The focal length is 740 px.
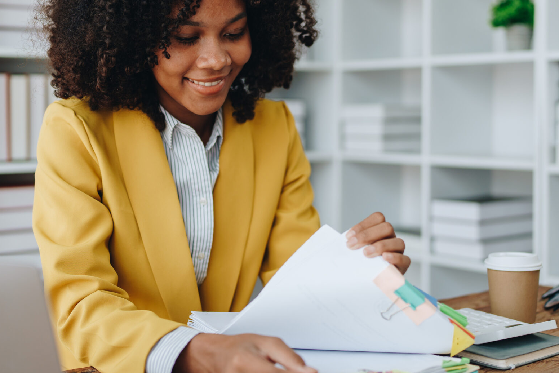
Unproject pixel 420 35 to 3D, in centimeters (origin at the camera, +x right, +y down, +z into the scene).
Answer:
(61, -65, 316)

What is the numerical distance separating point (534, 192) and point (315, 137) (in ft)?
3.26

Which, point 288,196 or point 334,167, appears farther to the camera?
point 334,167

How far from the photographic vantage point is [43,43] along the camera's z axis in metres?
1.54

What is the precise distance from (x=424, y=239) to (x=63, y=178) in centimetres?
184

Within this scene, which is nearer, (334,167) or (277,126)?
(277,126)

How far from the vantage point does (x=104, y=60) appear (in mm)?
1313

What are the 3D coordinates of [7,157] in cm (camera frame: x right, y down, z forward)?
(-87, -9, 239)

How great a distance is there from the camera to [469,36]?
2.85 m

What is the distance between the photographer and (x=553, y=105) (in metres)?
2.42

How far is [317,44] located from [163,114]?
71.4 inches

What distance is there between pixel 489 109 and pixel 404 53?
0.50m

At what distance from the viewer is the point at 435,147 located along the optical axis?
2762 millimetres

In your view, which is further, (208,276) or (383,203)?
(383,203)

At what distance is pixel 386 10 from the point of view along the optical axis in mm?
3173

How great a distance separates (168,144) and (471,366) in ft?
2.39

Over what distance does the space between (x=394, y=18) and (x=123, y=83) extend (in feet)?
6.87

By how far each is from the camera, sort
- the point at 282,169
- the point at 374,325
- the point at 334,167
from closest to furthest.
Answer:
the point at 374,325 → the point at 282,169 → the point at 334,167

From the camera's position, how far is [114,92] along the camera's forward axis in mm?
1333

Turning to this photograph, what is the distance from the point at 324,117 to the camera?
10.3ft

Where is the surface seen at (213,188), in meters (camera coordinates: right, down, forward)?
(-0.13, 0.00, 1.43)

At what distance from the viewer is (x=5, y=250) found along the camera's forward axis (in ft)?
7.81

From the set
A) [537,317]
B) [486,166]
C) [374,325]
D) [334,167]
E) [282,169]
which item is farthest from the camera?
[334,167]
